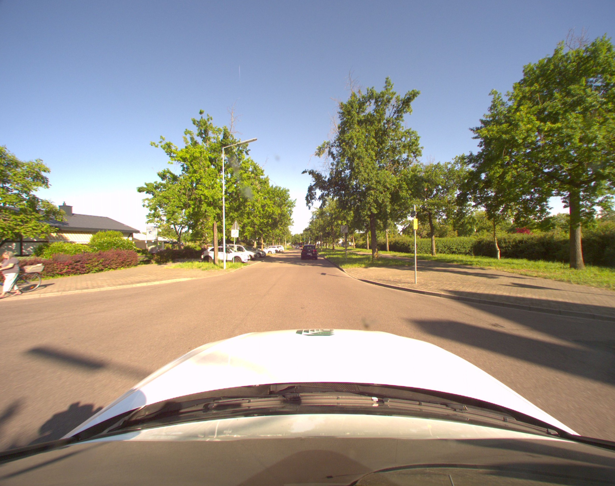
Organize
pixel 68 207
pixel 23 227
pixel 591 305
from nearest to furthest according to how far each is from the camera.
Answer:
1. pixel 591 305
2. pixel 23 227
3. pixel 68 207

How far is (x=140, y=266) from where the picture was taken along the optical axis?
58.8 feet

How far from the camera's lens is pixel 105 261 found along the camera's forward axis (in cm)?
1425

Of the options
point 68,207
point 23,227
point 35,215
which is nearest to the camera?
point 35,215

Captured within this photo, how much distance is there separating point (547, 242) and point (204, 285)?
2618cm

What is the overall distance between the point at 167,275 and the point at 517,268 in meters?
18.3

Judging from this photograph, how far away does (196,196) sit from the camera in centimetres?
1402

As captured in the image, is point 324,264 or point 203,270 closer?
point 203,270

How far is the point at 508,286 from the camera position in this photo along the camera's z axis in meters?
7.89

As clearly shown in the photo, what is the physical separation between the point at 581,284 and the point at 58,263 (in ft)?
75.1

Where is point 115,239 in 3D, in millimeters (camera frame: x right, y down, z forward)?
(-15487, -187, 18189)

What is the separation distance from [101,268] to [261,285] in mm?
11660

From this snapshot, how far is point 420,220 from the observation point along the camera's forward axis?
25084 mm

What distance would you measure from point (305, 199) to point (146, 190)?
420 inches

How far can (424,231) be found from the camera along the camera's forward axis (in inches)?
2119

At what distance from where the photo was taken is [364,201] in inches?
547

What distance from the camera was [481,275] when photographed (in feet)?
33.6

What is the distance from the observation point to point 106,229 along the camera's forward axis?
2205cm

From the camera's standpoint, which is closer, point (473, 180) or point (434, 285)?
point (434, 285)

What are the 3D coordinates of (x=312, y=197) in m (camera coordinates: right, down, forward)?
(0.04, -3.66, 19.16)

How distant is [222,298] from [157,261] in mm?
16611

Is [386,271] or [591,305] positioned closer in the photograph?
[591,305]

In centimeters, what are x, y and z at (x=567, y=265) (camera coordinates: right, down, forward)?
(1237, 114, 1112)
